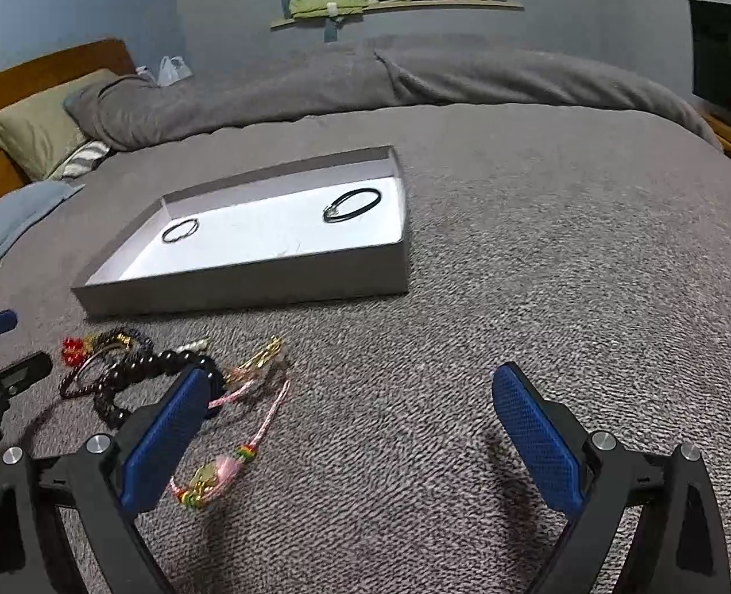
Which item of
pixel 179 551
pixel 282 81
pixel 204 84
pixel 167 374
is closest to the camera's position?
pixel 179 551

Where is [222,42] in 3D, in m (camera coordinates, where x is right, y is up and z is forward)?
(-0.955, 1.712, 1.799)

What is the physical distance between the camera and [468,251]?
242mm

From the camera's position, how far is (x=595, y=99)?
0.537 meters

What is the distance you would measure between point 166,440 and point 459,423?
111 mm

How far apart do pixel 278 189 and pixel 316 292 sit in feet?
0.656

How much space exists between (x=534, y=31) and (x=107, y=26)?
8.332 feet

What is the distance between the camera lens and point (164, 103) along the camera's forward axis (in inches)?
33.52

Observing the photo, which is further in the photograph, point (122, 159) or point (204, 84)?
point (204, 84)

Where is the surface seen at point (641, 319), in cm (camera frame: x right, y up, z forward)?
(16.2, -1.6, 16.1)

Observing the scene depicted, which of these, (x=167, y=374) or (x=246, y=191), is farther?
(x=246, y=191)

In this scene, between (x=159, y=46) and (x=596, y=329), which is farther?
(x=159, y=46)

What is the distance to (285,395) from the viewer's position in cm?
16.9

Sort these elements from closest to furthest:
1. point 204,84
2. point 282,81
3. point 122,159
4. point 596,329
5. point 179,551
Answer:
point 179,551, point 596,329, point 282,81, point 122,159, point 204,84

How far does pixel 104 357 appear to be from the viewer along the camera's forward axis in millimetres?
213

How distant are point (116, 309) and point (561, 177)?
17.44 inches

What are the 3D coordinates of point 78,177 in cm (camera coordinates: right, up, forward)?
(-90.0, 36.1, 79.2)

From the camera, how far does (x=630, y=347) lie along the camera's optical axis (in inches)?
5.88

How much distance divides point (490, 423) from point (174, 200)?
41.7cm

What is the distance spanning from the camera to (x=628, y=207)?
253 mm

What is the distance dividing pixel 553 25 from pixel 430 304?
2439 millimetres

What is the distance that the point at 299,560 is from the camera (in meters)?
0.102

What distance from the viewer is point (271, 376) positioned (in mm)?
180
